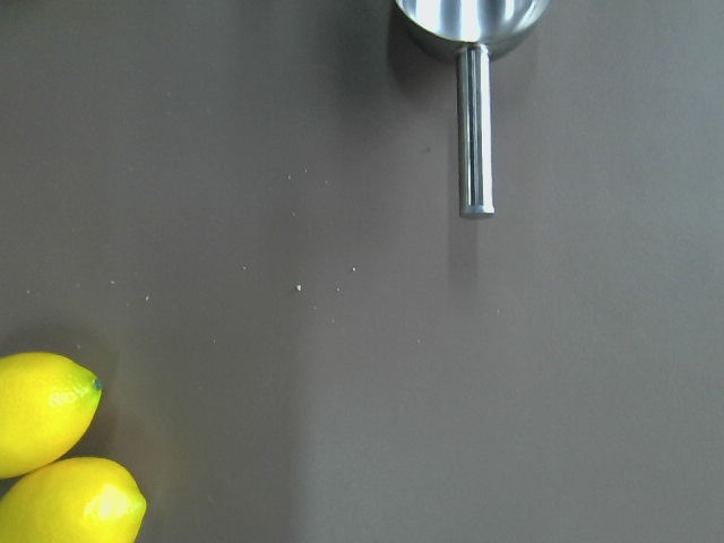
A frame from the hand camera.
distance from camera to the point at (681, 233) (centimetres): 33.3
distance from camera to the point at (388, 341) (centimetres): 33.5
distance from camera to the point at (174, 250) (centimetres): 33.7
distance from camera to the point at (540, 204) (centimetres): 33.5
distance from camera to the point at (178, 445) (centimetres): 33.5
distance from camera to the point at (611, 389) (centimetres): 33.2
